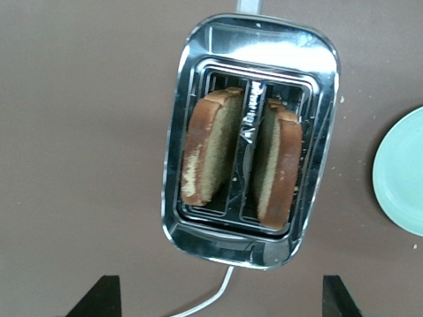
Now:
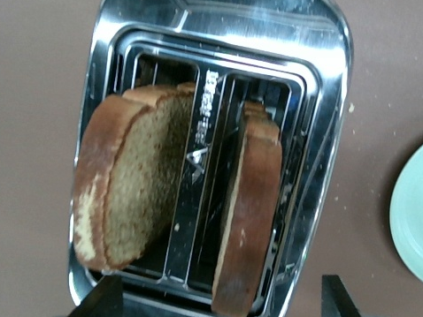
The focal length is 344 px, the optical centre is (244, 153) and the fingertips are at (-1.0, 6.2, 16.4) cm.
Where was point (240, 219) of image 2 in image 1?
[280, 165]
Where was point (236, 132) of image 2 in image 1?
[263, 119]
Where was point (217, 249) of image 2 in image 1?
[257, 195]
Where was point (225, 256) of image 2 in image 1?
[272, 188]
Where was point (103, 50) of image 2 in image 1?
[187, 71]
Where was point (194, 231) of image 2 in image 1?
[244, 182]
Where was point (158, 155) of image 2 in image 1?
[222, 135]
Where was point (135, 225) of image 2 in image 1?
[210, 178]
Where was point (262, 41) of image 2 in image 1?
[285, 62]
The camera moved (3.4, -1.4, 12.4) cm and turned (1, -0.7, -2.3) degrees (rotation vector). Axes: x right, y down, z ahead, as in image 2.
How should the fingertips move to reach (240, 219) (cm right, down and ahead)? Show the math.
In image 1: (280, 165)
Lens distortion: small
With the camera's turn undone = (280, 165) rotated by (-1, 0.7, 2.3) degrees = (284, 173)
Parallax in y = 173 - 219 = -46 px
Pixels from centre = 173 - 153 = 20 px
Depth = (focal length * move down - pixels from centre * move ahead) / parallax = (344 * (-1.4) - 20 * 12.4) / (-46) = (-481.6 - 248) / (-46) = -729.6 / (-46) = 15.9 cm
Right of the camera = (x - centre x) * depth / focal length = (240 - 244) * 15.9 / 344 = -0.2 cm
Down from the camera = (y - centre y) * depth / focal length = (219 - 153) * 15.9 / 344 = 3.1 cm
From the fingertips = (right, down, depth) - fingertips = (-0.2, 3.1, 15.9) - (-1.0, 6.2, 16.4) = (0.8, -3.1, -0.5) cm
Would the fingertips close on that exact spot? no
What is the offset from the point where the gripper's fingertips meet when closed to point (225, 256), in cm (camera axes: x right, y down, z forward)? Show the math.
In image 1: (272, 188)
Lens distortion: small
With the camera's turn undone = (272, 188) rotated by (-1, 0.7, 2.3) degrees = (275, 195)
Parallax in y = 195 - 256 = -61 px
Pixels from centre = 195 - 153 = 42 px
Depth = (focal length * move down - pixels from centre * move ahead) / parallax = (344 * (-1.4) - 42 * 12.4) / (-61) = (-481.6 - 520.8) / (-61) = -1002.4 / (-61) = 16.4 cm
Right of the camera = (x - centre x) * depth / focal length = (225 - 244) * 16.4 / 344 = -0.9 cm
Down from the camera = (y - centre y) * depth / focal length = (256 - 153) * 16.4 / 344 = 4.9 cm
From the fingertips = (right, down, depth) - fingertips = (-0.9, 4.9, 16.4) - (-1.0, 6.2, 16.4) = (0.1, -1.3, 0.0) cm
Would the fingertips close on that exact spot? maybe
